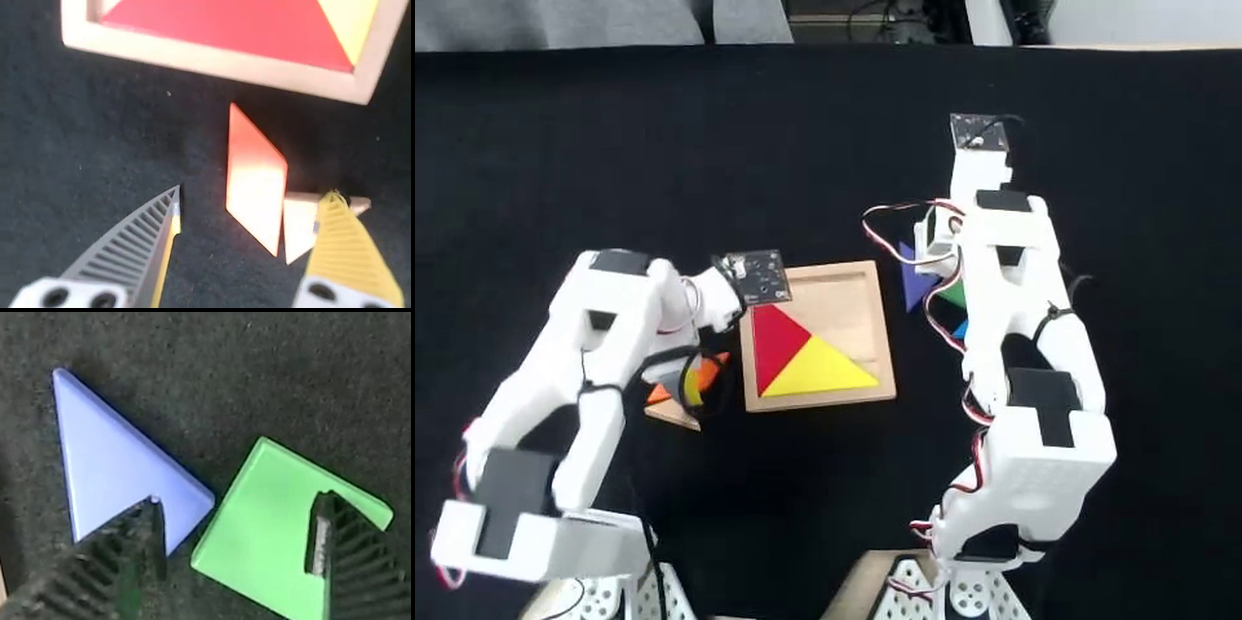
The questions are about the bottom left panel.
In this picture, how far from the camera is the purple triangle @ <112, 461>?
0.131 m
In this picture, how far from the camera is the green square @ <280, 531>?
0.132 m
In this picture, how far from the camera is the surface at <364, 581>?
0.098 m
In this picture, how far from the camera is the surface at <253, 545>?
0.134 m
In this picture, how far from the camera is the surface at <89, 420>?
0.128 m
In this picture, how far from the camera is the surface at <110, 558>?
0.112 m
